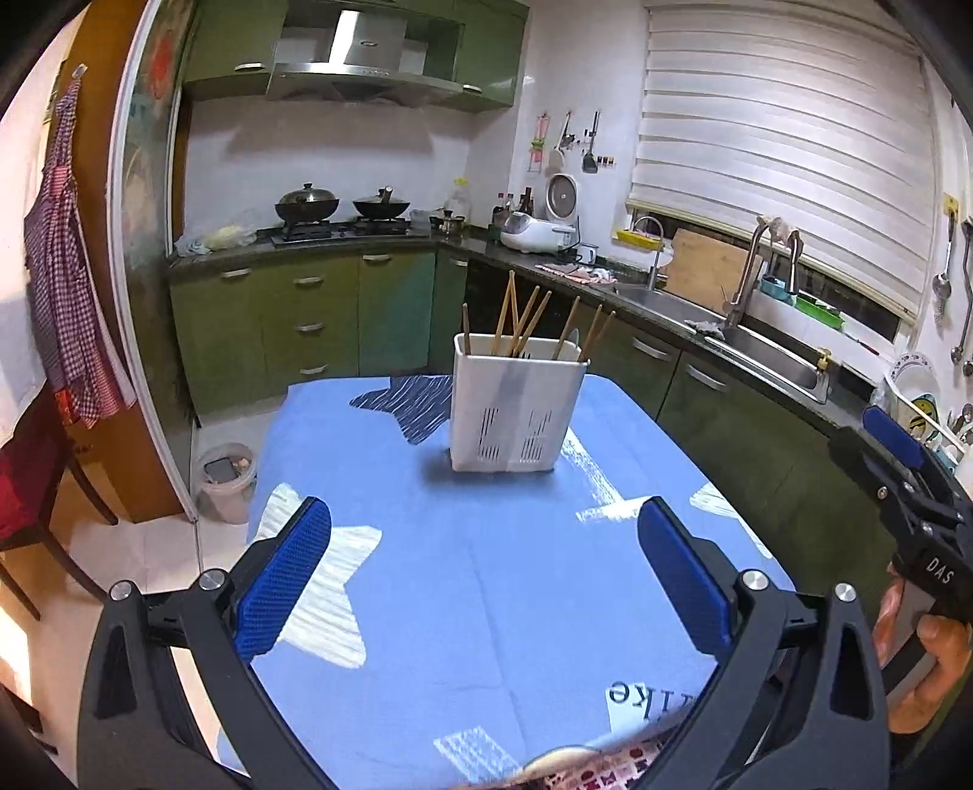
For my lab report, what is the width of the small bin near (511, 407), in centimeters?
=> 14cm
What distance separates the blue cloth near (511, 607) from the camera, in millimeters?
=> 301mm
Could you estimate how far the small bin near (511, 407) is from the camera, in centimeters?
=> 41cm
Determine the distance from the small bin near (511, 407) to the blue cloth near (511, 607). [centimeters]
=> 21cm
